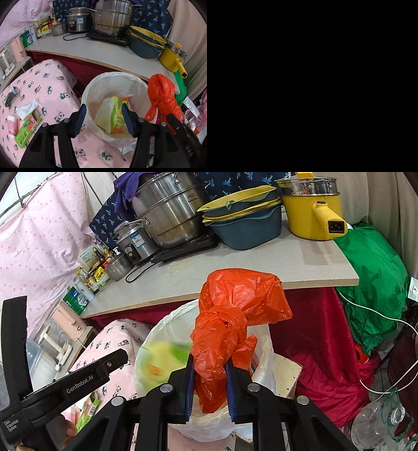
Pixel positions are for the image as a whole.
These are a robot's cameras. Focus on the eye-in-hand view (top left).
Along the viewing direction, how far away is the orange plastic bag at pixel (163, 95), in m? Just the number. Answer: 0.140
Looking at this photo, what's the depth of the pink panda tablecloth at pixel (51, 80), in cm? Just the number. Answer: 26.6
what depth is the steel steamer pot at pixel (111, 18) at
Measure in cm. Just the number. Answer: 33.0
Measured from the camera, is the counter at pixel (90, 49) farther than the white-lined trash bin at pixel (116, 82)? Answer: Yes.
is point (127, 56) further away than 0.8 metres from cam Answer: No.
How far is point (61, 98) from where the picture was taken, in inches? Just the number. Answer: 9.0
